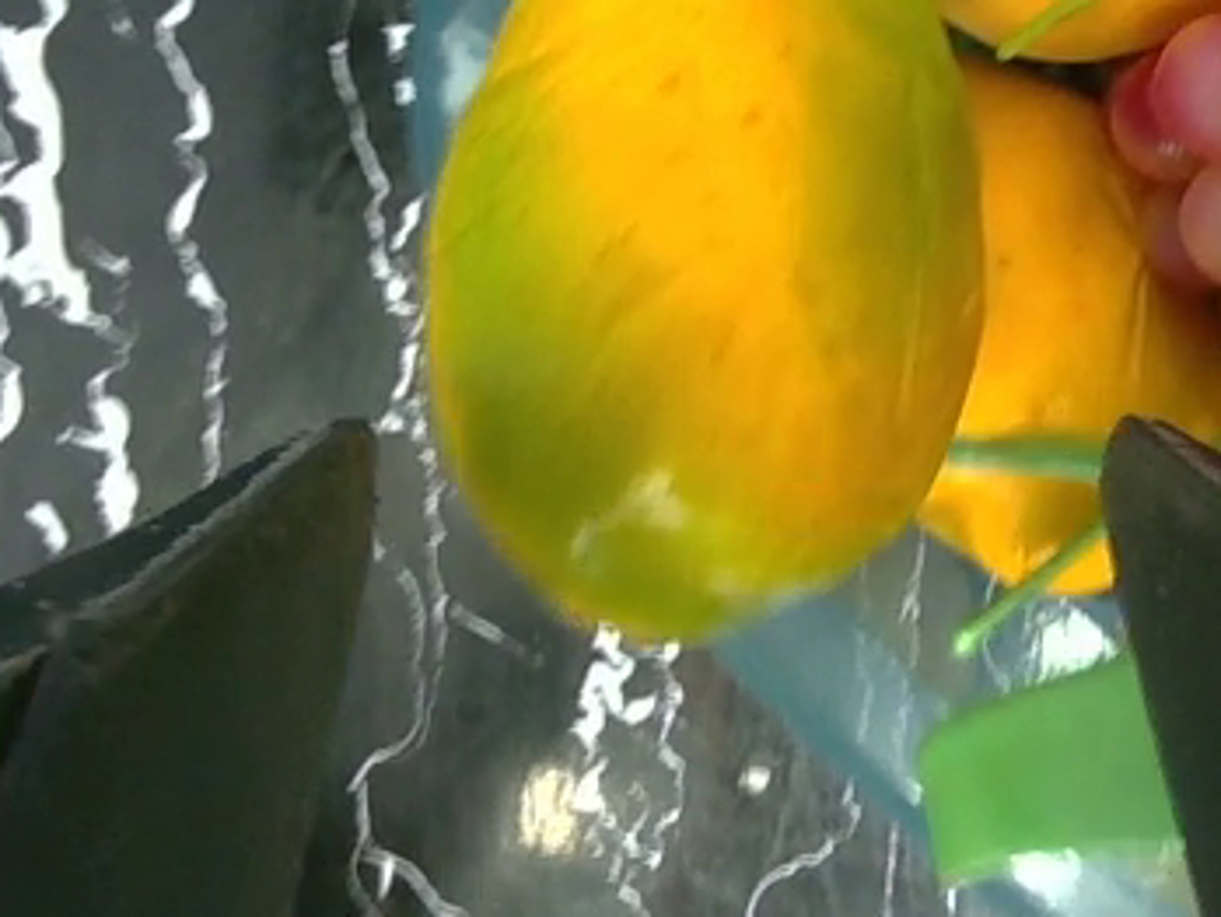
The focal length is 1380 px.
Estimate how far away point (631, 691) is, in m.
0.283
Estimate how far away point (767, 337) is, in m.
0.137
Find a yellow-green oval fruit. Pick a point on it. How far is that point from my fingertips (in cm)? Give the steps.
Where the fingertips would meet: at (735, 453), depth ~ 14.9 cm
Yellow-green oval fruit: at (704, 225), depth ~ 13.7 cm
Forward = object depth - fingertip depth = 13.7 - 14.9 = -1.2 cm
Right of the fingertips ~ -0.3 cm
Down from the fingertips ~ -2.4 cm
Total distance = sqrt(forward**2 + right**2 + down**2) = sqrt((-1.2)**2 + (-0.3)**2 + (-2.4)**2) = 2.7 cm
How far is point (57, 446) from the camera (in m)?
0.299
